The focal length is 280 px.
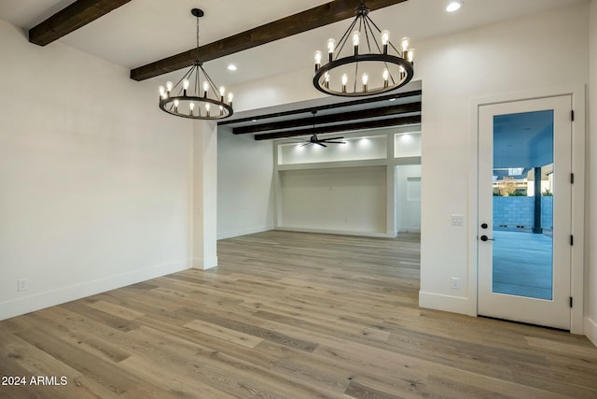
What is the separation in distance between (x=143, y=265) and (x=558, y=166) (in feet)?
19.3

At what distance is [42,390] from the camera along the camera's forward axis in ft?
6.77

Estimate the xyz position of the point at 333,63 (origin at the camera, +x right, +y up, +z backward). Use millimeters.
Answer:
(282, 1097, -2240)

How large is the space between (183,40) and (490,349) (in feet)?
16.2

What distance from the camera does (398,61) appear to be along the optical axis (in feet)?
7.20

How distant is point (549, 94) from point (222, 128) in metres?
8.01

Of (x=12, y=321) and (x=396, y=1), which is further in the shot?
(x=12, y=321)

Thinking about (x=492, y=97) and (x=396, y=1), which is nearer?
(x=396, y=1)

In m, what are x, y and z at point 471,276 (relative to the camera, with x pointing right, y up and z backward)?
(2.09, -0.92, -3.36)

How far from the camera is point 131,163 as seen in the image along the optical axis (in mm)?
4500

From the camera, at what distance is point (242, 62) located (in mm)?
4234

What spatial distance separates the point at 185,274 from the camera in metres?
5.11

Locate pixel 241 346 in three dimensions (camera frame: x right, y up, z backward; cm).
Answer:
(-55, -141, -268)

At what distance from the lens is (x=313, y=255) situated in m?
6.66

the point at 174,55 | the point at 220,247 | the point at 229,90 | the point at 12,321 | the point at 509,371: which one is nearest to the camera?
the point at 509,371

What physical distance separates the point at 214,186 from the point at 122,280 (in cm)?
223

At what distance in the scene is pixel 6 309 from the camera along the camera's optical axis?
3234mm

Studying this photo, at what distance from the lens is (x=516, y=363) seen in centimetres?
239

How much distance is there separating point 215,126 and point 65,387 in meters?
4.56

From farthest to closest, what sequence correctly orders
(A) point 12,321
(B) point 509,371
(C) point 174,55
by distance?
(C) point 174,55, (A) point 12,321, (B) point 509,371

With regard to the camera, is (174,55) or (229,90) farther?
(229,90)

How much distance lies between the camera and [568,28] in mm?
2920

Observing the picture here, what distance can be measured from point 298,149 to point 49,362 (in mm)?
9432
